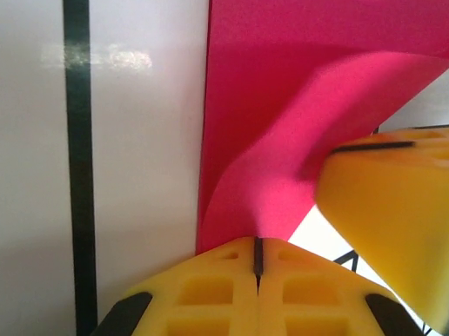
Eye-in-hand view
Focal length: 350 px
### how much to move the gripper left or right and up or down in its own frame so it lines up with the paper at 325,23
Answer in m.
It's 0.018 metres to the right and 0.057 metres up.

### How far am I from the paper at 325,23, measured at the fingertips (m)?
The gap is 0.066 metres.

